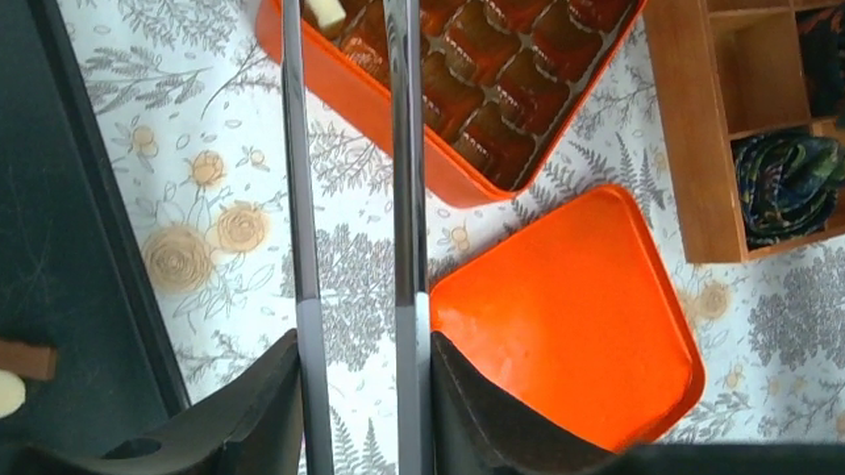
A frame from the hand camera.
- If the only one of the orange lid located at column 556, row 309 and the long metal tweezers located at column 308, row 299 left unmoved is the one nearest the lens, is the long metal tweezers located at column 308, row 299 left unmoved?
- Yes
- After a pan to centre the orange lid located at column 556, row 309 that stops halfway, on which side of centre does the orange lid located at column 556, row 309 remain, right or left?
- Right
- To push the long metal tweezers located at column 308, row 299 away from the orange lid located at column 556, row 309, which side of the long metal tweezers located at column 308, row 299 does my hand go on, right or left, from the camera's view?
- Right
